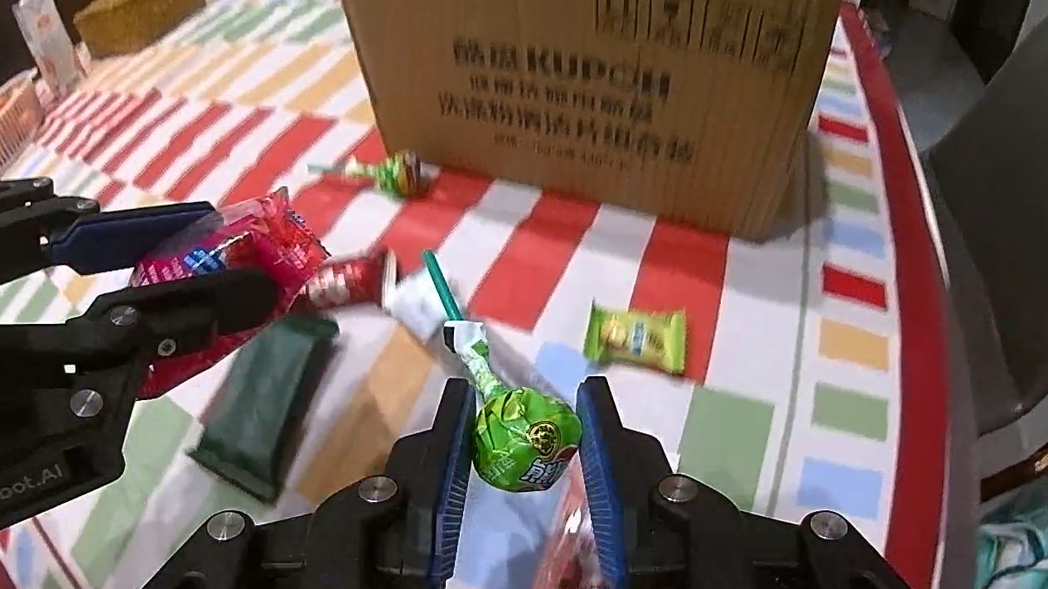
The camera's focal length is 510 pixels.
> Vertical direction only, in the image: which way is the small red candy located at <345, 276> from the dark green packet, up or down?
Up
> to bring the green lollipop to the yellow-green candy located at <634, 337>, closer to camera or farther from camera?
Farther
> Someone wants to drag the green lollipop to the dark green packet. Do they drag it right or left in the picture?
Left
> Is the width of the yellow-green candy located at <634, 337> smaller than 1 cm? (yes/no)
No
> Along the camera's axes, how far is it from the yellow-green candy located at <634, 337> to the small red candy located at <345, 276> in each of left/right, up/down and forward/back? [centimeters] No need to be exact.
Left: 13 cm, up: 2 cm and forward: 3 cm
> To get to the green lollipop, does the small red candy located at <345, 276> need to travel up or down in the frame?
Down
